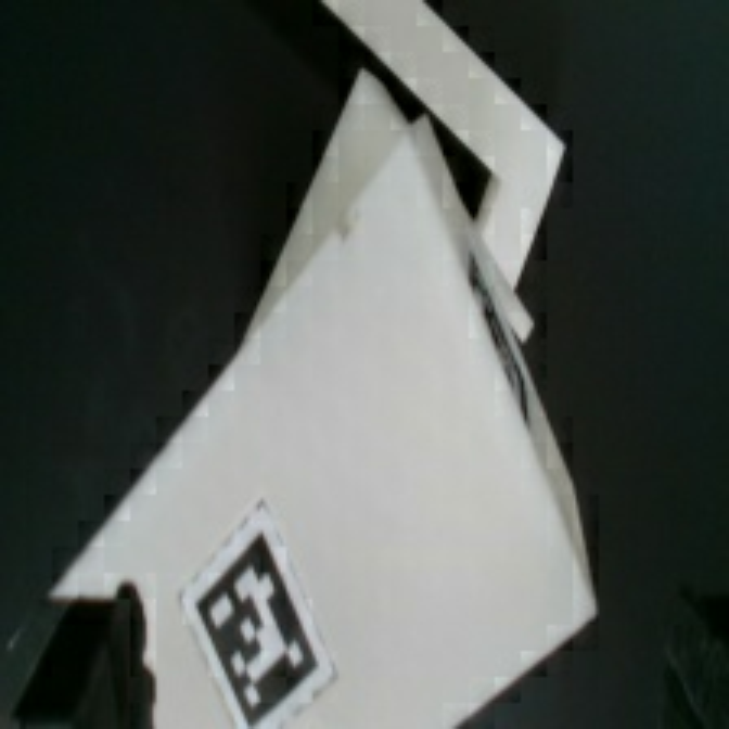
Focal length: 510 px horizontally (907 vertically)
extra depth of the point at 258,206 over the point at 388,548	17 cm.
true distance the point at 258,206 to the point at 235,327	4 cm.
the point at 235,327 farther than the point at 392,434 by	19 cm.
